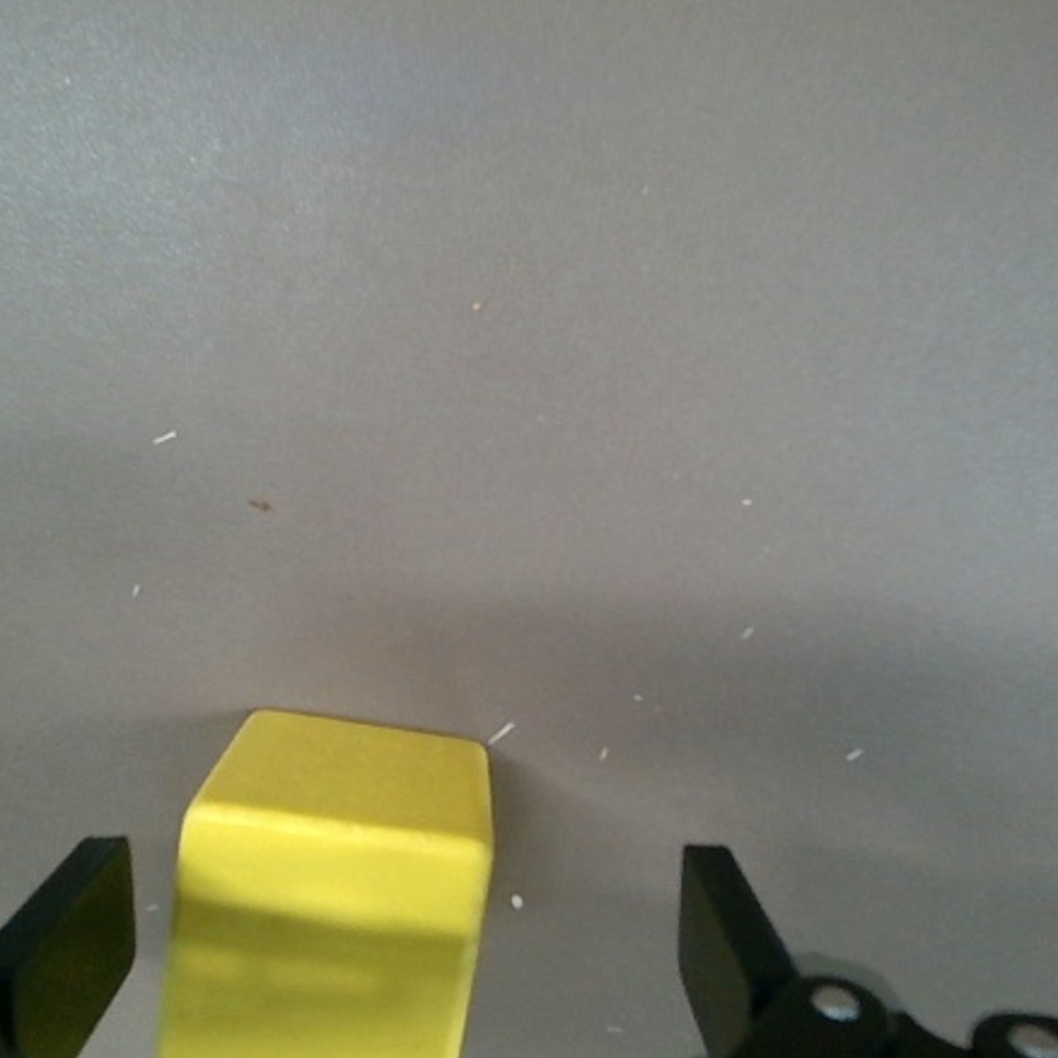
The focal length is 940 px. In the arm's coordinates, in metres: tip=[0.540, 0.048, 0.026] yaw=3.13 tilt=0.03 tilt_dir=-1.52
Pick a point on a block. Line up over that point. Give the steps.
Block: pixel (332, 923)
Going straight down, the gripper lands at: (415, 868)
Offset right in the picture ~ -0.013 m
Offset up in the picture ~ -0.002 m
Picture right, in the arm's axes = (cos(yaw), sin(yaw)) = (cos(3.13), sin(3.13)) = (-1.000, 0.012)
Picture up, in the arm's axes = (-sin(yaw), cos(yaw)) = (-0.012, -1.000)
Move = offset right * picture right + offset up * picture up = -0.013 * (-1.000, 0.012) + (-0.002) * (-0.012, -1.000) = (0.013, 0.002) m
New position = tip + move = (0.540, 0.048) + (0.013, 0.002) = (0.553, 0.050) m
Length of the move = sqrt(0.013**2 + 0.002**2) = 0.013 m
Lined up before moving (within 0.02 m)? 0.013 < 0.02, so yes
